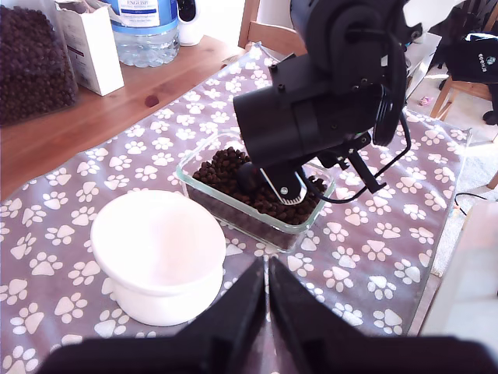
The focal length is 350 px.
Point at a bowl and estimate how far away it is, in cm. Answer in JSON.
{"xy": [159, 247], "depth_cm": 38.4}
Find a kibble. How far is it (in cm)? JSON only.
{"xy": [36, 78], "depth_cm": 56.1}
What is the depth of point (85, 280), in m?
0.392
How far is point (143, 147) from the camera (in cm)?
56.1
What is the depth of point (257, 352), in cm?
10.5
